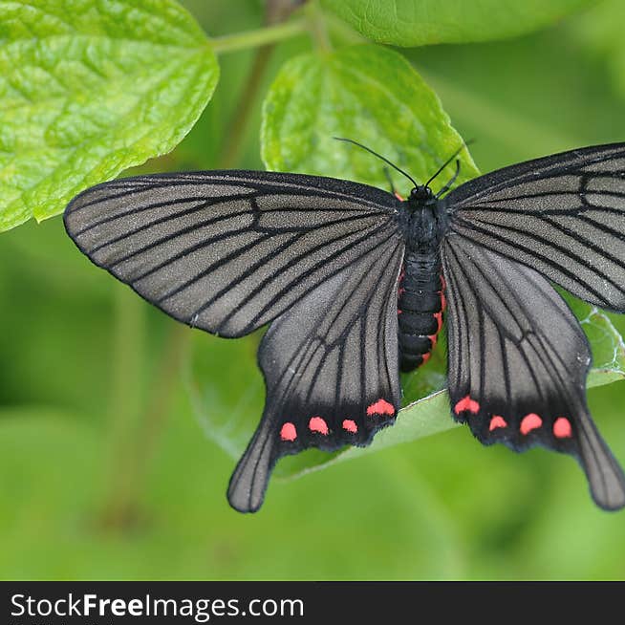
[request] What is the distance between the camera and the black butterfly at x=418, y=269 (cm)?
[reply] 20.3 centimeters
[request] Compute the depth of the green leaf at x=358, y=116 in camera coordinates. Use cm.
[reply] 20.1 centimeters
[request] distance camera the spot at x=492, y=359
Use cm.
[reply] 20.1 centimeters
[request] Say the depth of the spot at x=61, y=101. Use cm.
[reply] 19.4 centimeters
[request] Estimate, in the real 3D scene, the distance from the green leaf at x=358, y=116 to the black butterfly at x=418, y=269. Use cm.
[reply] 2.2 centimeters
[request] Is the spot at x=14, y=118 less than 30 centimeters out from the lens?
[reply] Yes
